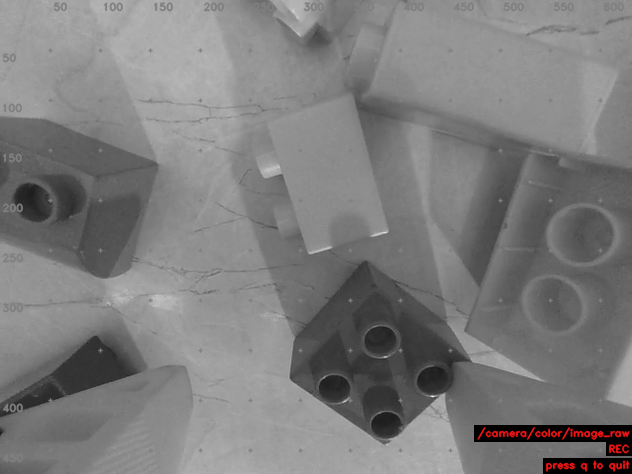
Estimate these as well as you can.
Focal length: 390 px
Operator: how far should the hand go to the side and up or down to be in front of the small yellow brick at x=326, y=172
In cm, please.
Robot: Right by 0.2 centimetres; up by 4.8 centimetres
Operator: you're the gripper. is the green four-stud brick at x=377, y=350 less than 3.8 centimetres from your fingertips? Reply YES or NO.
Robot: YES
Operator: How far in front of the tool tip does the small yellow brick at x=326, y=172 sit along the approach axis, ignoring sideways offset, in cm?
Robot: ~1.3 centimetres
